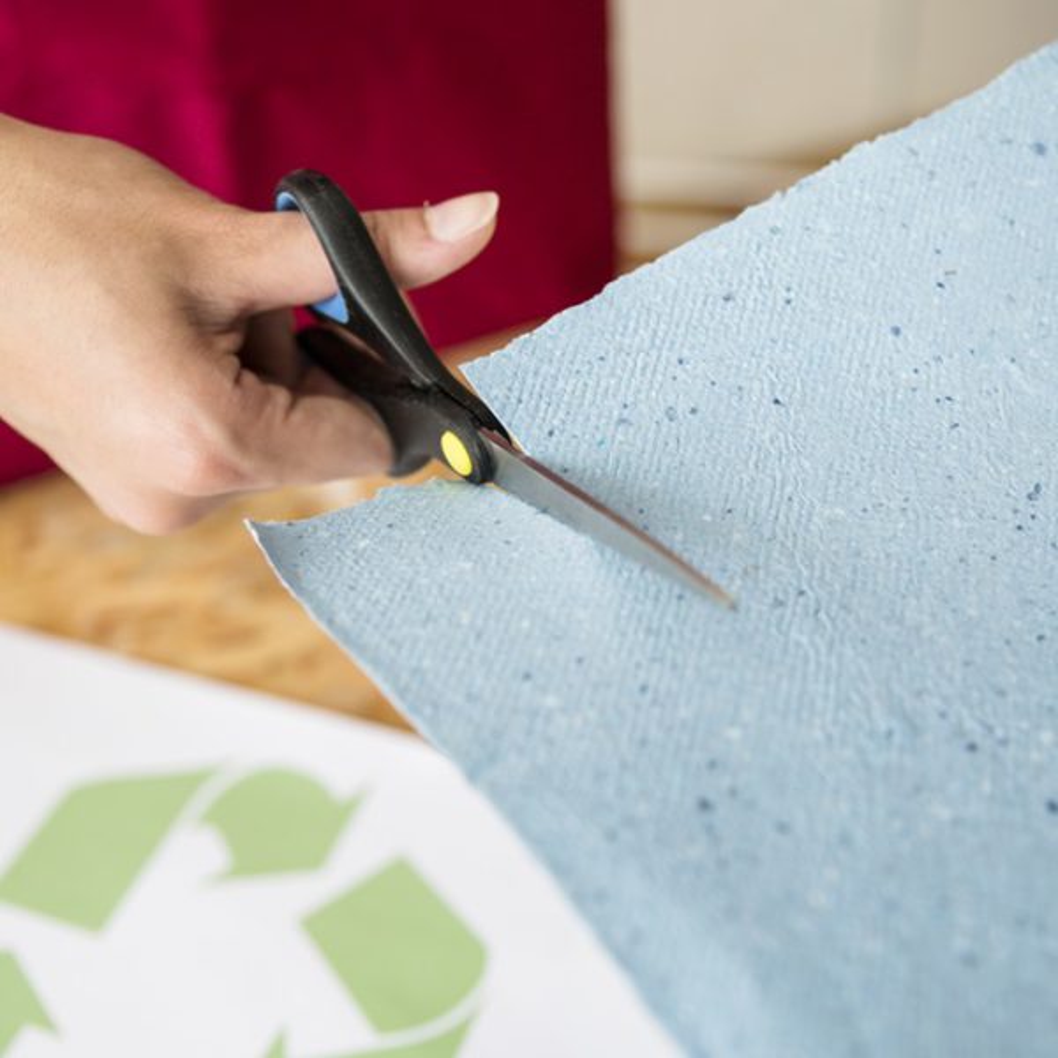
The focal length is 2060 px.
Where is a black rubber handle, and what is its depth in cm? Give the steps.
Pixel: (371, 290)
Opposite edges: (293, 173), (505, 434)
Span in pixels = √((505 − 293)² + (434 − 173)²) = 336 px
True span ≈ 8.7 cm
Depth = focal length × true span / span in pixels = 2060 × 8.7 / 336 = 53.3 cm
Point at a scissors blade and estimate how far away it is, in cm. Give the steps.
Pixel: (589, 515)
Opposite edges: (482, 436), (732, 605)
Span in pixels = √((732 − 482)² + (605 − 436)²) = 302 px
True span ≈ 6.6 cm
Depth = focal length × true span / span in pixels = 2060 × 6.6 / 302 = 45.0 cm
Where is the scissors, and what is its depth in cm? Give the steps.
Pixel: (431, 388)
Opposite edges: (275, 191), (723, 603)
Span in pixels = √((723 − 275)² + (603 − 191)²) = 609 px
True span ≈ 15.8 cm
Depth = focal length × true span / span in pixels = 2060 × 15.8 / 609 = 53.4 cm
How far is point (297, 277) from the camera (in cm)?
54.3
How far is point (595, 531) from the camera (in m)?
0.450
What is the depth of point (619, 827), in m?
0.399
